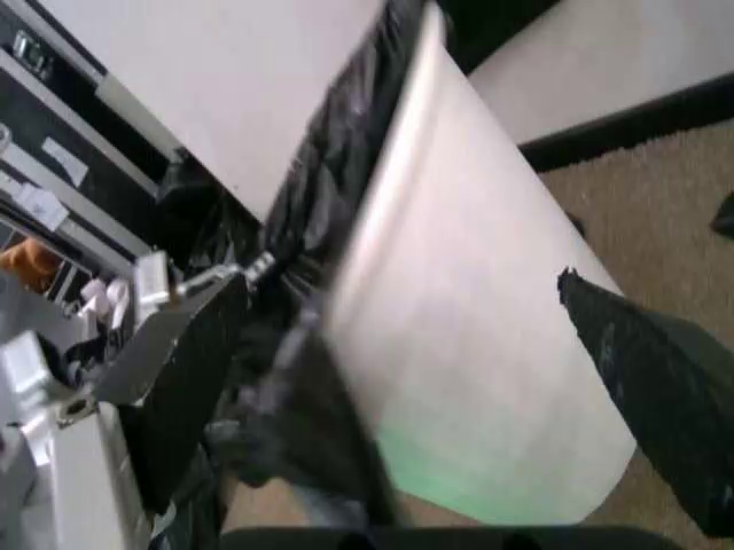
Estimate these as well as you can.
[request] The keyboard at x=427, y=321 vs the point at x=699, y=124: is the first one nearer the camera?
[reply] I can't find the keyboard in this picture.
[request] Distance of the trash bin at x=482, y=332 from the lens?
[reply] About 185 millimeters.
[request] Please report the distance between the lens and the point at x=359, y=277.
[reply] It's 146 millimeters away.
